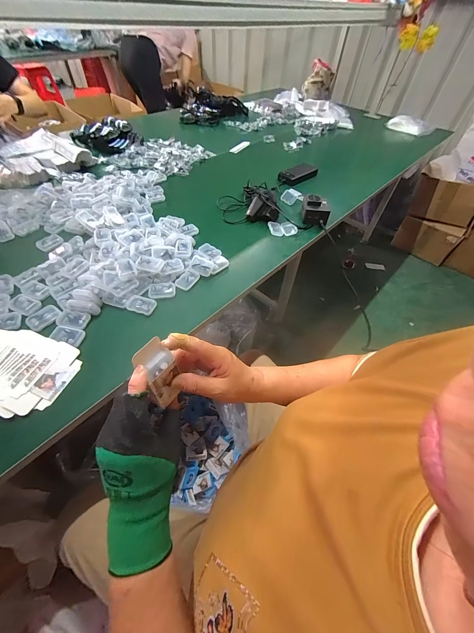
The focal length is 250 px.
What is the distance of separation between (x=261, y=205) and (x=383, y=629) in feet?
2.467

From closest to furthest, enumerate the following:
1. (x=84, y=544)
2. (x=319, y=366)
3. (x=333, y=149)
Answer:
(x=319, y=366), (x=84, y=544), (x=333, y=149)

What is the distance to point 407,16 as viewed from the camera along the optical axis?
44.07 inches

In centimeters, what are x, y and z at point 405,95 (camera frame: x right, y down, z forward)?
(98.3, -129.1, 147.1)

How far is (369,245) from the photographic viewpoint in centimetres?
186.0

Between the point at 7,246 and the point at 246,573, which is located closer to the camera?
the point at 246,573

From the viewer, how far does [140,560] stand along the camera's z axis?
0.807ft

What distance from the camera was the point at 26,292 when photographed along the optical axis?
1.697 feet

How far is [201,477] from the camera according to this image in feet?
2.391

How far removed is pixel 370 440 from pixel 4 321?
0.608 meters

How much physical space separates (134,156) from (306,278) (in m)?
1.092

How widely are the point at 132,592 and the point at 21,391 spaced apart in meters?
0.312

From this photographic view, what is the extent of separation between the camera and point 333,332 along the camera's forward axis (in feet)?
4.475

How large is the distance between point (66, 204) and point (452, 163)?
205.2 cm

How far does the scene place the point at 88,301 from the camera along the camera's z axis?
0.481 m

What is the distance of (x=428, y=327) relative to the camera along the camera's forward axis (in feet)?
4.638

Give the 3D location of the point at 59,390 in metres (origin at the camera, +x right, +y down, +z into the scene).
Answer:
(-0.287, 0.119, 0.407)

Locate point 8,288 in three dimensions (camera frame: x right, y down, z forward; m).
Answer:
(-0.475, -0.059, 0.523)

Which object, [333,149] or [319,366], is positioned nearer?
[319,366]

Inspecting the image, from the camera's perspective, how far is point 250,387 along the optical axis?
0.343m

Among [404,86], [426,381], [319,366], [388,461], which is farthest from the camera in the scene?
[404,86]

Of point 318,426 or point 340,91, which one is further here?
point 340,91

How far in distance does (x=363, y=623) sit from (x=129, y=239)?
2.159 ft
